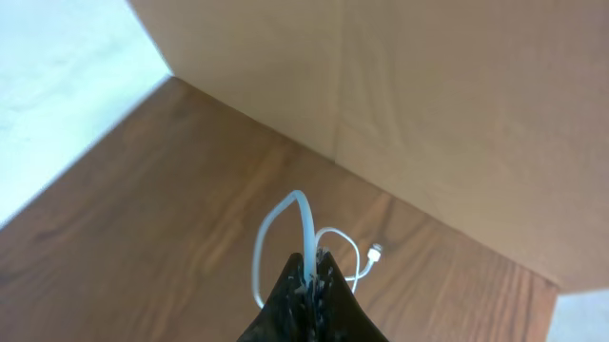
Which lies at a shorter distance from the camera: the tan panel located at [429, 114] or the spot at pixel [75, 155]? The tan panel located at [429, 114]
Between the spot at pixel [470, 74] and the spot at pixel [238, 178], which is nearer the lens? The spot at pixel [470, 74]
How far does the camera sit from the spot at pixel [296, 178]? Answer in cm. About 55.3 cm
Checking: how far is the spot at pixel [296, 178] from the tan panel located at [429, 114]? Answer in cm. About 27.5 cm
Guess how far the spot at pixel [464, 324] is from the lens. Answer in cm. About 43.6 cm
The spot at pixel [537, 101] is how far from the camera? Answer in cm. About 25.1 cm
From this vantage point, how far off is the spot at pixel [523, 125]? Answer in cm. About 27.6 cm
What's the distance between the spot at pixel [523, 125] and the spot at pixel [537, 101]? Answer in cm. About 3.1 cm
